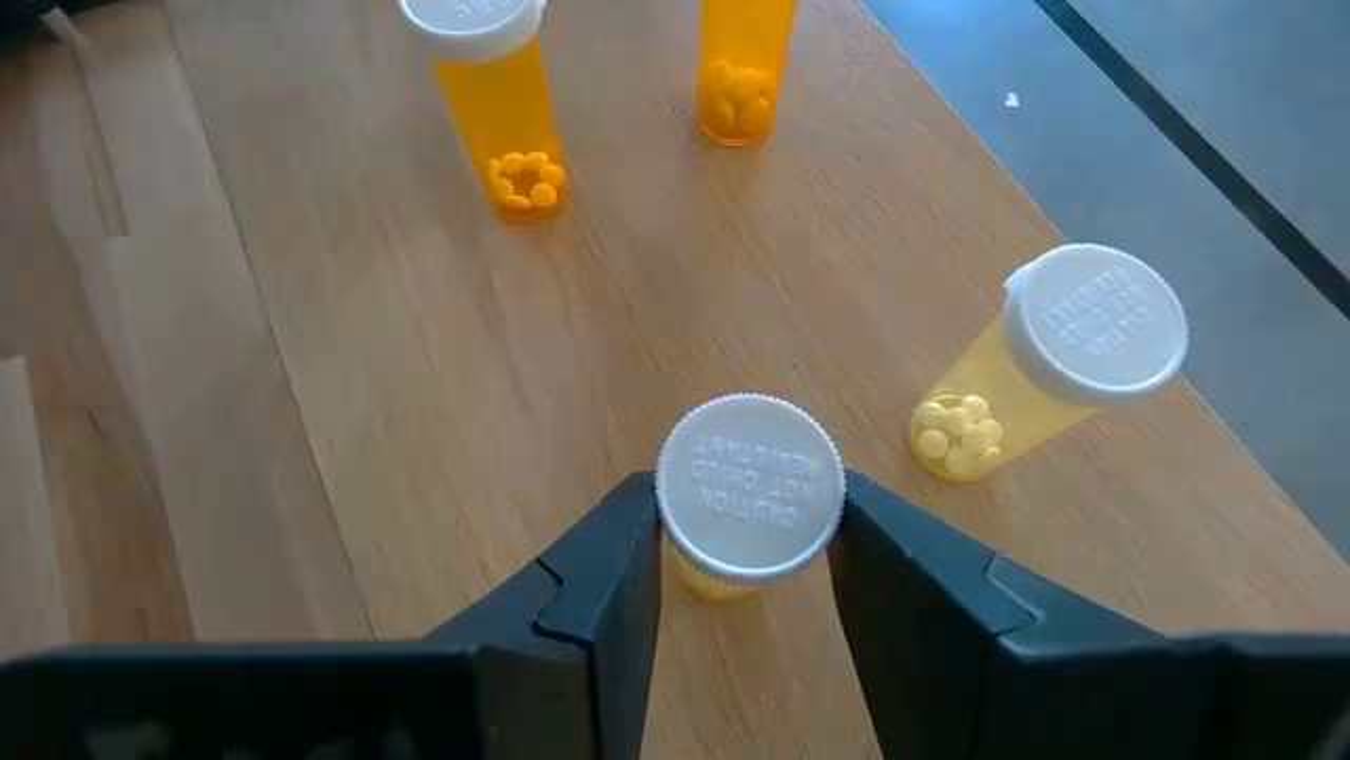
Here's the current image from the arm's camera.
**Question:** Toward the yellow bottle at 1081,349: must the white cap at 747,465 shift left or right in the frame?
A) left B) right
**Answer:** B)

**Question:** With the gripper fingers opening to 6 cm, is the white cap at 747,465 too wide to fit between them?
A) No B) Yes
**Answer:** A)

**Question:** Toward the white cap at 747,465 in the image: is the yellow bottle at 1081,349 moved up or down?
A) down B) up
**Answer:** A)

